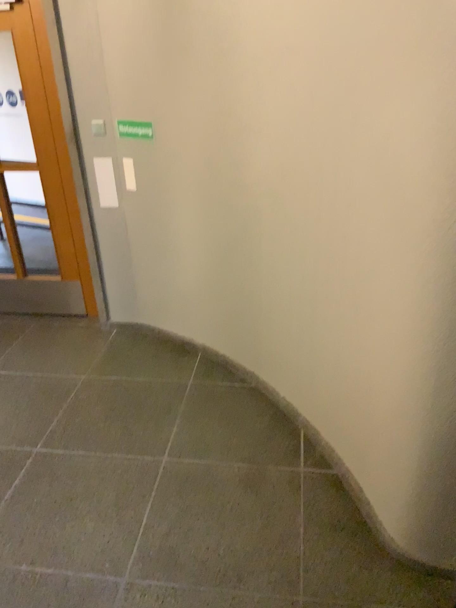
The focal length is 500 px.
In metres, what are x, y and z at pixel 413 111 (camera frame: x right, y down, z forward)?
(0.57, -0.57, 1.55)

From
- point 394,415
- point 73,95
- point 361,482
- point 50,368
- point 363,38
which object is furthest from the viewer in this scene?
point 50,368

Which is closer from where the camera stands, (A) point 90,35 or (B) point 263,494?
(B) point 263,494

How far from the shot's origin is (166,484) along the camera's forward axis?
8.32ft

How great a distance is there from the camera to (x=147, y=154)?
3.20 metres

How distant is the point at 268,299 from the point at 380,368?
94 cm

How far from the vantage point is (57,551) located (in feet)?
7.29

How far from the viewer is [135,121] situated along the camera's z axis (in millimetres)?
3133

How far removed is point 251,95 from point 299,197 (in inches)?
22.5

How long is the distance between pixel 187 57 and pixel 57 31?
100 cm

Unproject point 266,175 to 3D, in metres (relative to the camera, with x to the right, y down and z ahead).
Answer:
(0.20, -0.62, 2.56)

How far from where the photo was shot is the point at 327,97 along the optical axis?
6.63 feet

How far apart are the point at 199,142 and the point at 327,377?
59.0 inches

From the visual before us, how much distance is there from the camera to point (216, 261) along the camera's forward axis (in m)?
3.14

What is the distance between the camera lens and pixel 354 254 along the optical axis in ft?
6.78

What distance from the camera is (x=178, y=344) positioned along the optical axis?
12.1ft

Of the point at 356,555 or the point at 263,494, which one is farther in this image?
the point at 263,494

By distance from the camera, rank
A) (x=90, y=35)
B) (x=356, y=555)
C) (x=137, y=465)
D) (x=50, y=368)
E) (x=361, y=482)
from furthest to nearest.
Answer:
1. (x=50, y=368)
2. (x=90, y=35)
3. (x=137, y=465)
4. (x=361, y=482)
5. (x=356, y=555)

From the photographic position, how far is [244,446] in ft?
9.04

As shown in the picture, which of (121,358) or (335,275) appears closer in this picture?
(335,275)

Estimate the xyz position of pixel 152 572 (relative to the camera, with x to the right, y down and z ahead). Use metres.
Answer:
(-0.32, 1.16, 2.12)

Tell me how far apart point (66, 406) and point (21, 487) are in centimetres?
63

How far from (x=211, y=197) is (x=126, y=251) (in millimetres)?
960
